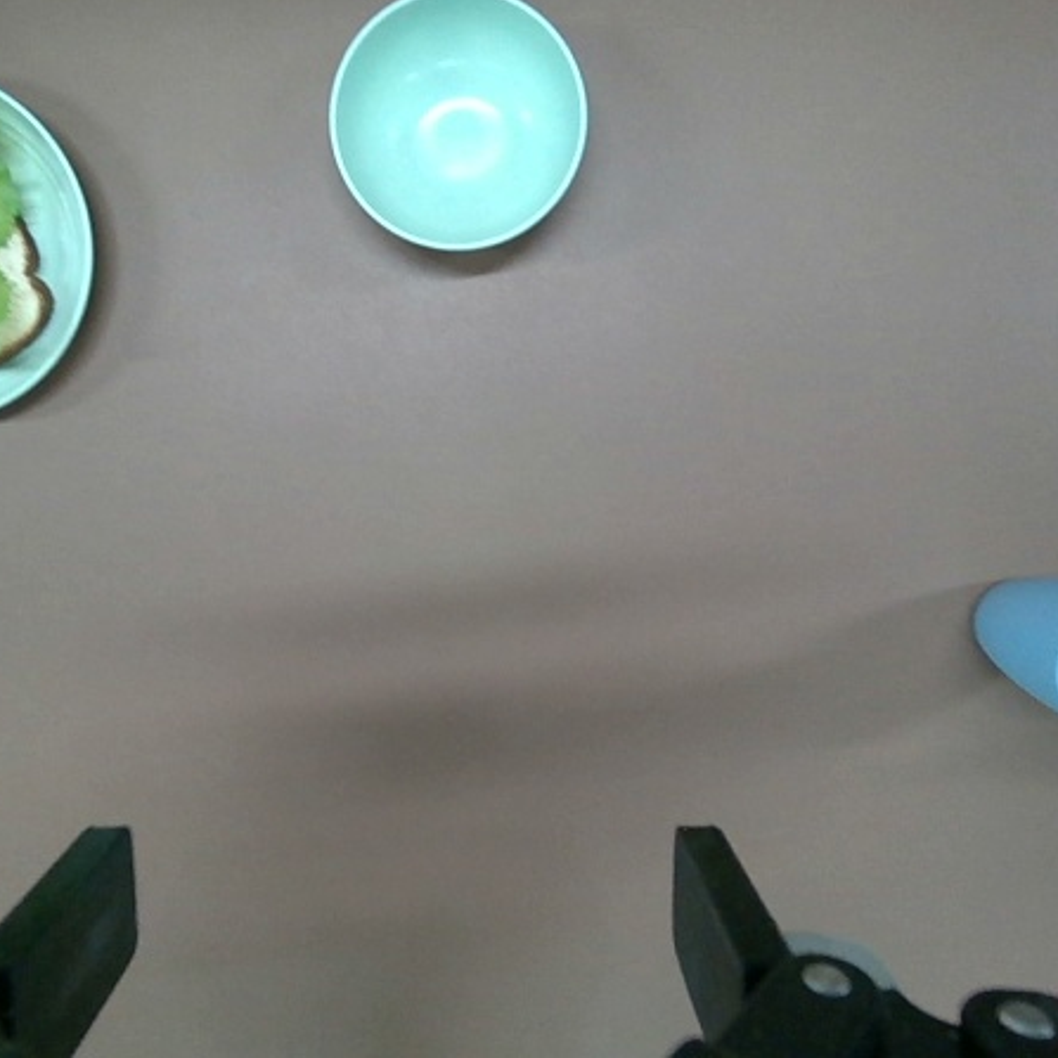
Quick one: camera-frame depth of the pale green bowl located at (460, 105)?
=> That's 0.524 meters.
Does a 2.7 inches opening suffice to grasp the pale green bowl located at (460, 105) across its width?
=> No
